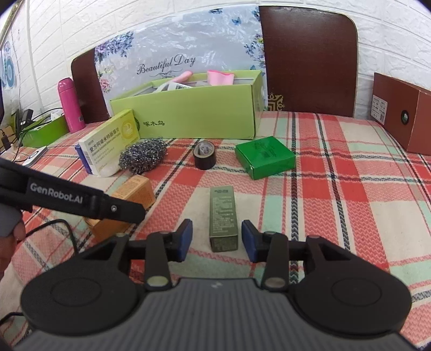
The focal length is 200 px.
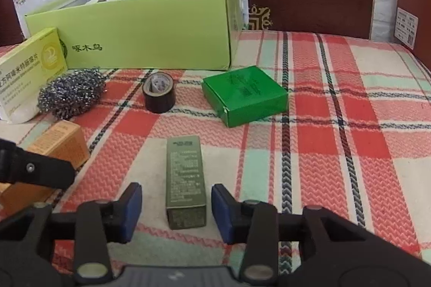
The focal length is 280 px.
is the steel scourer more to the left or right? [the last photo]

Left.

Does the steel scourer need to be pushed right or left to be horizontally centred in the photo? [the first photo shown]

Right.

